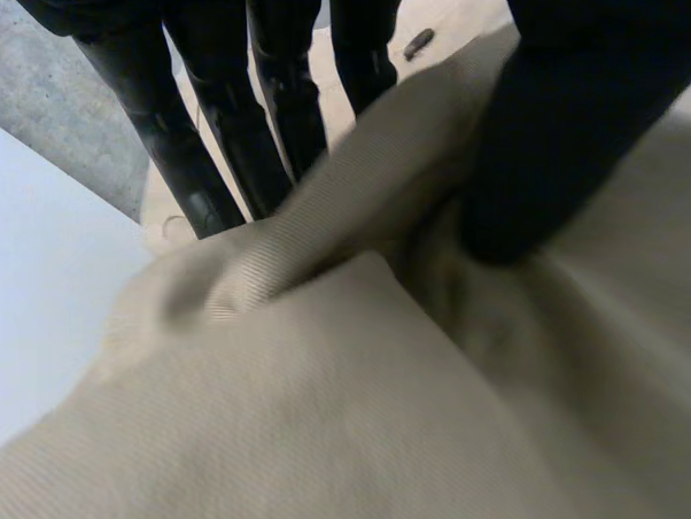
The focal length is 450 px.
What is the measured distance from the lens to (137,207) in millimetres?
457

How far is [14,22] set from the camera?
43.1 cm

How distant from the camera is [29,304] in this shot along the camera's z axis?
373mm

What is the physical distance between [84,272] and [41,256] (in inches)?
1.49

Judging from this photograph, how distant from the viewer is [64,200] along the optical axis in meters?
0.426

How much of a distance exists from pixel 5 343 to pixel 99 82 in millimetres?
255

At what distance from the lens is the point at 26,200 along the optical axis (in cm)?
41.7

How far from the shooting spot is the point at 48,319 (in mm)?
373

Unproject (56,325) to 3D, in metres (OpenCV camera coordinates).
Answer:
(-0.238, 0.055, 0.373)

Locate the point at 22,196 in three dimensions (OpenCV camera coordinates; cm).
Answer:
(-29.8, -5.8, 41.6)

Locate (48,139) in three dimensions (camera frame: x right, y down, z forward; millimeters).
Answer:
(-293, -119, 447)

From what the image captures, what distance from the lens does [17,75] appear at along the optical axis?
0.438m

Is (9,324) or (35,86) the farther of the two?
(35,86)

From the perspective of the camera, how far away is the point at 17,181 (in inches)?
16.55

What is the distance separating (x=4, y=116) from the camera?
44.3cm

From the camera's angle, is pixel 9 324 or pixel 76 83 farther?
pixel 76 83

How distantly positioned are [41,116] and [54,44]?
0.070m

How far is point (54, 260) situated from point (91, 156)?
0.378 feet

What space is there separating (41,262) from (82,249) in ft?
0.106

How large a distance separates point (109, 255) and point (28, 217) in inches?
3.20
